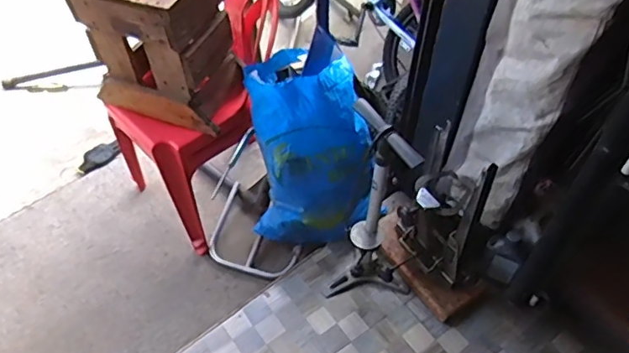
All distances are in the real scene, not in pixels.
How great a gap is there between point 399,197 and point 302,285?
47.2cm

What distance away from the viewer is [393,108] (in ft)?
6.850

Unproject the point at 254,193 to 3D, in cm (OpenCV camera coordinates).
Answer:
(-20.8, 5.9, 192.9)

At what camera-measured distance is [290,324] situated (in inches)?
60.67

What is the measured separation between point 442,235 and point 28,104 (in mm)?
1723

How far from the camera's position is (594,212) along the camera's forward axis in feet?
4.435

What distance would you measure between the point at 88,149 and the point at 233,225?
0.677m

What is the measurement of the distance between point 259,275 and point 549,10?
3.756ft

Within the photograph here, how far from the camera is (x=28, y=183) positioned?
2.028 meters

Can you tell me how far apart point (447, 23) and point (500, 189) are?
1.470 feet

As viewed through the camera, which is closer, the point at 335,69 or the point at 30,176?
the point at 335,69

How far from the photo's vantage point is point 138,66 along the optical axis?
1.445 metres

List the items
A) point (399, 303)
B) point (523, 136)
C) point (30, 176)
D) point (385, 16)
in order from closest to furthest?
point (523, 136), point (399, 303), point (30, 176), point (385, 16)

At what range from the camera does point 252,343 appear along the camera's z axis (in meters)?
1.516

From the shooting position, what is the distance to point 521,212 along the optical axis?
59.45 inches

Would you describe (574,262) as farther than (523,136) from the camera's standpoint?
Yes

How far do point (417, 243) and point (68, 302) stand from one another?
106.9cm

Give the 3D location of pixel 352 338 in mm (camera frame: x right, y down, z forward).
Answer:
(104, 447, 1523)

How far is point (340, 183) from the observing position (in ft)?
5.148

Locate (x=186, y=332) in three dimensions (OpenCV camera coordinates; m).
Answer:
(-0.386, 0.473, 1.683)

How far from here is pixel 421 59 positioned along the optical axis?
4.870ft

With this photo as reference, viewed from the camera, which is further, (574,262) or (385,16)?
(385,16)

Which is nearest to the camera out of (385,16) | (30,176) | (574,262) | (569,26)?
(569,26)
